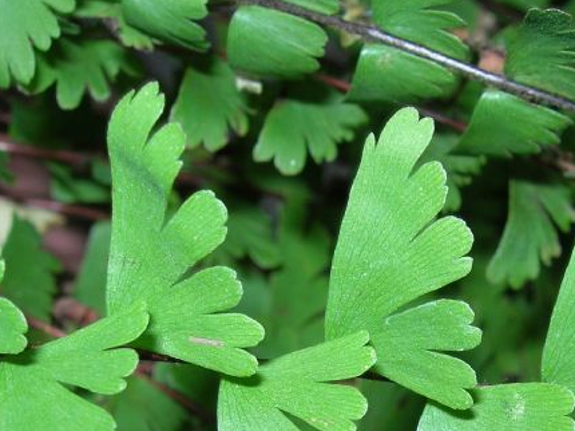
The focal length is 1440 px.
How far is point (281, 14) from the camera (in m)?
0.13
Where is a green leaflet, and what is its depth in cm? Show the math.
Location: (403, 267)
Edge pixels: (389, 119), (427, 398)
Span in pixels = √((427 − 389)² + (398 − 119)²) = 282 px
Physical span ≈ 2.2 cm
Depth = focal length × physical span ÷ span in pixels = 1440 × 2.2 ÷ 282 = 11.2 cm
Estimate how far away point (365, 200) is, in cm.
11.4
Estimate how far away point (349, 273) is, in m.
0.12
